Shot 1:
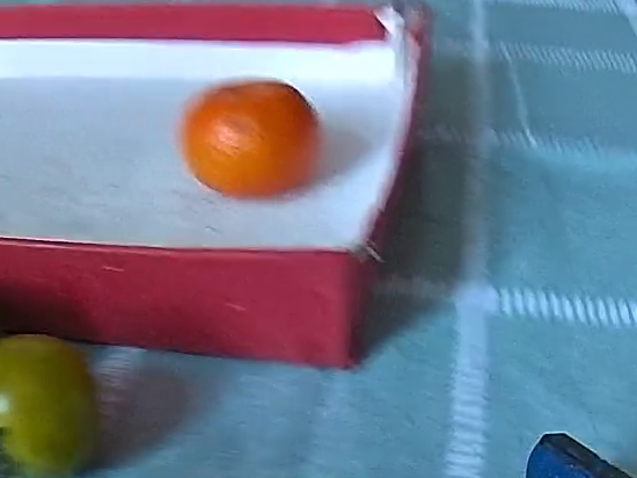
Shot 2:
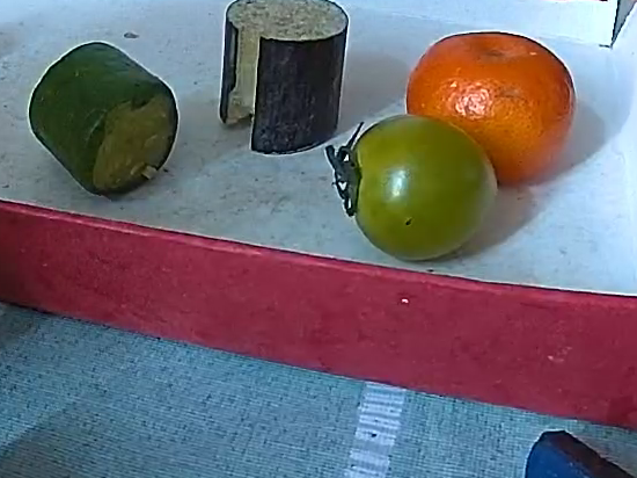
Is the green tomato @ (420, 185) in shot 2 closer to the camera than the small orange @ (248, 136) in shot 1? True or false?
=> True.
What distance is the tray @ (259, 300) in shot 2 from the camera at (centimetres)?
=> 16.2cm.
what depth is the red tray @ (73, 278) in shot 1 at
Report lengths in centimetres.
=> 20.9cm.
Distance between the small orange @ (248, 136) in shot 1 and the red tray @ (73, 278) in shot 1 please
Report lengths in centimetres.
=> 8.4cm.
